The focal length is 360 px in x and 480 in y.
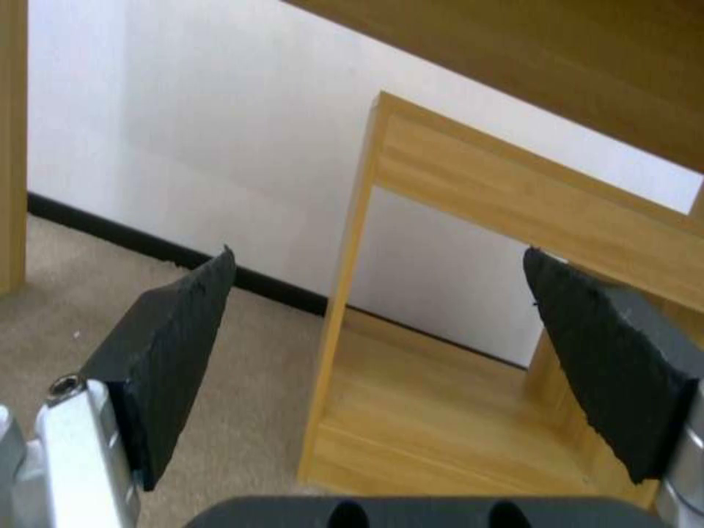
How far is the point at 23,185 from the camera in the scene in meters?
0.710

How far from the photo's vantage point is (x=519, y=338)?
3.416 ft

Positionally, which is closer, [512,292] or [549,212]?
[549,212]

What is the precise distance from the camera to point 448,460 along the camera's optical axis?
0.589m

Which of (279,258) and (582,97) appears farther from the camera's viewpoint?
(279,258)

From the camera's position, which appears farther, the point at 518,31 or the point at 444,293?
the point at 444,293

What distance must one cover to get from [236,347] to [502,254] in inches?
28.40

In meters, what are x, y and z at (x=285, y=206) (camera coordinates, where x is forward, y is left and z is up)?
(0.978, 0.181, 0.114)

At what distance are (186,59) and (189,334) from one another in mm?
969

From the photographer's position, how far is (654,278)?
19.21 inches

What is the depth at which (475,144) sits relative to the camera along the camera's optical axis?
1.496 ft

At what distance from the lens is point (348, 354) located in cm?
73.8

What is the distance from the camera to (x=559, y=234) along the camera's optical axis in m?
0.478

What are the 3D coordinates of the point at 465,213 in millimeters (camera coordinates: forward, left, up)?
(478, -151, 49)

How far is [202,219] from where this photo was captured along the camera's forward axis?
0.996m

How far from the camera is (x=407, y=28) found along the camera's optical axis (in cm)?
60.1

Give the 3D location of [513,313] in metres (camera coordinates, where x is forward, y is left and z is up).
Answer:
(1.025, -0.464, -0.110)

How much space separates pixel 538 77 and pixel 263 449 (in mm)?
703

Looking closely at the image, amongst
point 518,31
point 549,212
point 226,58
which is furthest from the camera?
point 226,58

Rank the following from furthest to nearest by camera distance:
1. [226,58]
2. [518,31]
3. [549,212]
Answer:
[226,58]
[518,31]
[549,212]

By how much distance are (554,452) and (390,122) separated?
597 mm

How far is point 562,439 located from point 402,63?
0.734m

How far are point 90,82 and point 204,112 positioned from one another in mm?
295
